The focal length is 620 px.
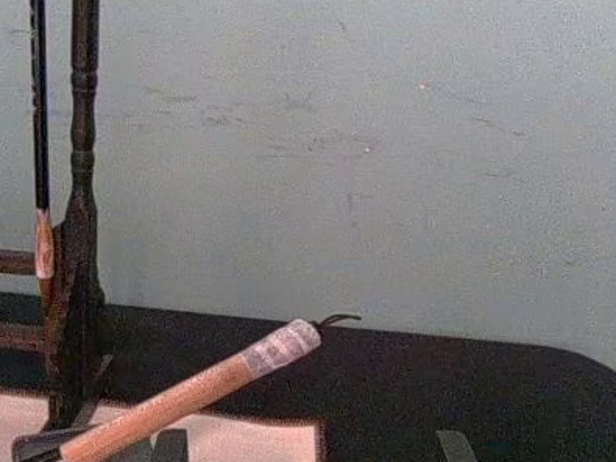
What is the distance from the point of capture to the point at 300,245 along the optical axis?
517 mm

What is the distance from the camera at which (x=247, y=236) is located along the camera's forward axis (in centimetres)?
51.5

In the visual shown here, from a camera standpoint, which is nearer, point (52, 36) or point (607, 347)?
point (52, 36)

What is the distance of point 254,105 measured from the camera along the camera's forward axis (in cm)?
48.2

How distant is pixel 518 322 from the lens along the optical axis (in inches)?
21.11

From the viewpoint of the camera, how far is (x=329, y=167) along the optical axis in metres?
0.497

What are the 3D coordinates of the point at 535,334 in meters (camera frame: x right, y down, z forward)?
(0.198, 0.091, 0.540)

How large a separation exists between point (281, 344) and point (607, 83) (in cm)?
36.0

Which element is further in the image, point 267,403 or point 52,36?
point 52,36

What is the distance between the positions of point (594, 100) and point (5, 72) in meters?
0.457

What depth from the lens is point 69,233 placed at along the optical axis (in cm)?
32.2

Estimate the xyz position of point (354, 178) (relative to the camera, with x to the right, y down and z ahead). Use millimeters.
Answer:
(37, -42, 499)

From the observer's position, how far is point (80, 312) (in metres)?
0.335

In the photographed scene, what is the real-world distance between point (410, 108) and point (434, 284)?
150 mm

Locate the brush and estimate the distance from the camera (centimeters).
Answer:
(148, 420), 22.8 centimeters

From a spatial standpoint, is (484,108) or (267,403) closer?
(267,403)

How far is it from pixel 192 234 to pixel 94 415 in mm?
186

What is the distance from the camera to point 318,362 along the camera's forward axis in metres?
0.464
